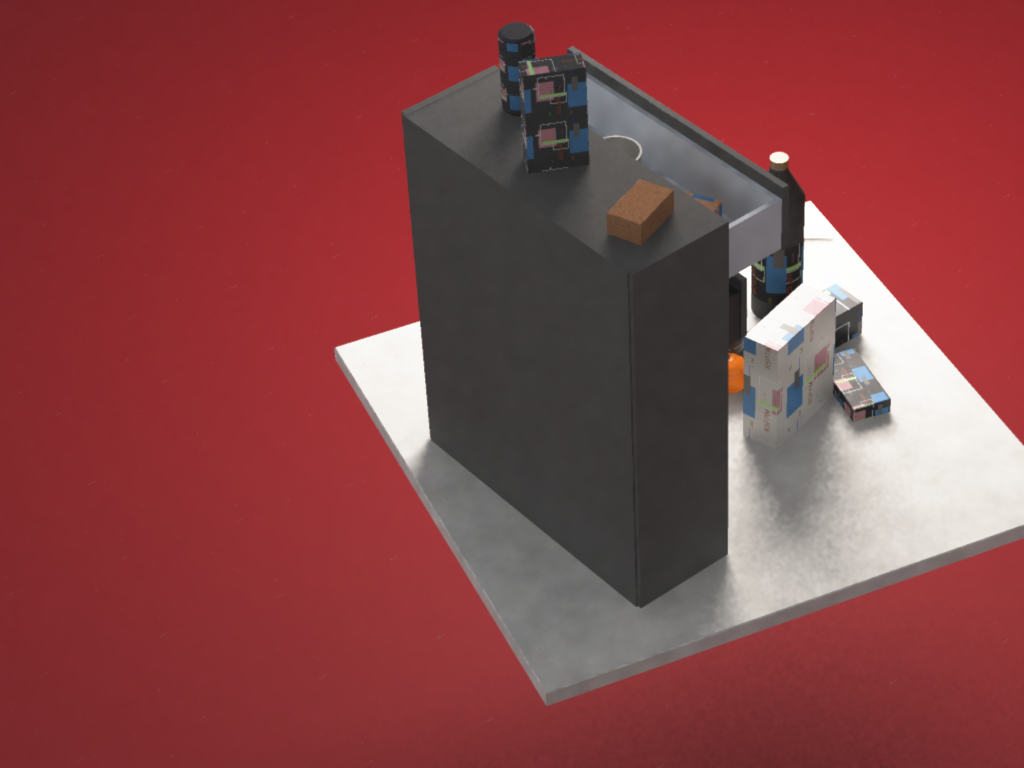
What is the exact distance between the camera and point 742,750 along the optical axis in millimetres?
5052

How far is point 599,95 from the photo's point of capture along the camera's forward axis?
431.8 centimetres

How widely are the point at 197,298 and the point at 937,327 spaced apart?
61.49 inches

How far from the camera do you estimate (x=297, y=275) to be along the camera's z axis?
241.70 inches

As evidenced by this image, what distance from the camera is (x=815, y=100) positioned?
6538 millimetres

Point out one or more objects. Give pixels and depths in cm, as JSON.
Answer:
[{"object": "box", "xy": [640, 212], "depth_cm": 394.2}]

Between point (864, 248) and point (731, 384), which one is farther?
point (864, 248)

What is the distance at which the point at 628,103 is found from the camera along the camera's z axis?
4.267 metres

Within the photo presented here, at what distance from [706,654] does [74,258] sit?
1.810 metres

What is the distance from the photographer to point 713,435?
421.2 cm

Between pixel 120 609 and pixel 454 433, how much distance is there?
112.0 cm

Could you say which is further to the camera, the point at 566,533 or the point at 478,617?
the point at 478,617

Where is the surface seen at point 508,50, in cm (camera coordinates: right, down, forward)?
(-0.5, -48.0, 411.6)

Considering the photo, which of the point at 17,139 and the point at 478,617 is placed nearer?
the point at 478,617

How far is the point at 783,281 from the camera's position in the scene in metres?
4.755

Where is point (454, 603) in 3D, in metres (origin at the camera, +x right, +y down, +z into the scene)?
(-0.108, 0.412, 5.364)

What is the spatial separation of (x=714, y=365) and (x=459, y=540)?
56.2 centimetres

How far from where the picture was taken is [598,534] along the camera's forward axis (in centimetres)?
431.0
